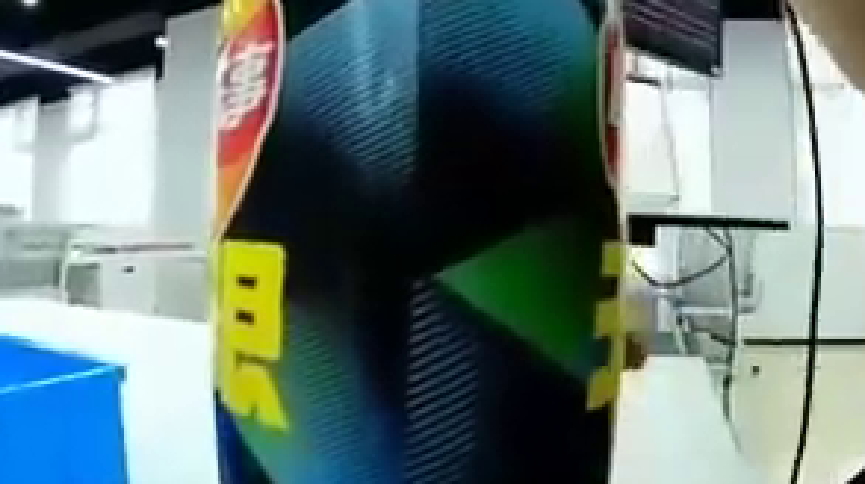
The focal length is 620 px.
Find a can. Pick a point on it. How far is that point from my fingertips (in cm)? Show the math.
Where the fingertips would meet: at (405, 476), depth: about 12.4 cm
Can: at (417, 320), depth: about 7.0 cm
Ahead = object depth - fingertip depth = 7.0 - 12.4 = -5.4 cm
Right of the fingertips: about 0.3 cm
Down from the fingertips: about -4.1 cm
Straight-line distance = sqrt(ahead^2 + right^2 + down^2) = sqrt((-5.4)^2 + 0.3^2 + (-4.1)^2) = 6.8 cm
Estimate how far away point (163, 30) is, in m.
4.820
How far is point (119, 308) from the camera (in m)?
2.736
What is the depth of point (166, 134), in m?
4.474
